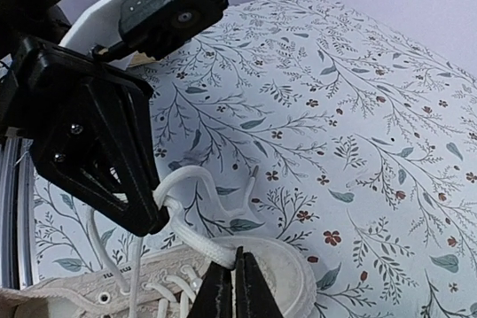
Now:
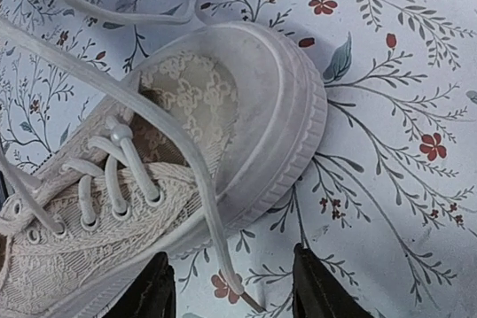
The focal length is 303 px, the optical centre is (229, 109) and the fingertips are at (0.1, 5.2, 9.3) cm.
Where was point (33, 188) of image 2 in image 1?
[122, 289]
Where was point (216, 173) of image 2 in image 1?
out of view
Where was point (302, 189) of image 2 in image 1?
out of view
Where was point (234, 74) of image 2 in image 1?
[277, 280]
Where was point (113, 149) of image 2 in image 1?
[188, 290]
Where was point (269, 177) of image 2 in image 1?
out of view
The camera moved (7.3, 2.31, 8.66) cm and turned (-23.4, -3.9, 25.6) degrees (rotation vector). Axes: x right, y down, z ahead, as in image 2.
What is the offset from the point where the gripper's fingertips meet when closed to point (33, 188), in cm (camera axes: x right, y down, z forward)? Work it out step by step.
In image 1: (122, 289)
Lens distortion: too large to triangulate
Depth by eye ~ 11.2 cm
Right of the camera ~ -8.7 cm
Down from the camera ~ 3.5 cm
From the fingertips = (right, down, depth) - fingertips = (-8.7, 3.5, 11.2) - (0.1, 5.2, 9.3) = (-8.8, -1.7, 1.9) cm
Would closing now pinch that exact spot? no
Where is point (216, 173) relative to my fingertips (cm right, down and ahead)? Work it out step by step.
In image 1: out of view, so can't triangulate
Depth by eye ~ 11.0 cm
Right of the camera = (x - centre x) * depth / focal length = (216 - 229) * 11.0 / 303 = -0.5 cm
Down from the camera = (y - centre y) * depth / focal length = (173 - 109) * 11.0 / 303 = 2.3 cm
From the fingertips = (right, down, depth) - fingertips = (-0.5, 2.3, 11.0) - (0.1, 5.2, 9.3) = (-0.6, -2.9, 1.7) cm
Would closing now pinch that exact spot? no
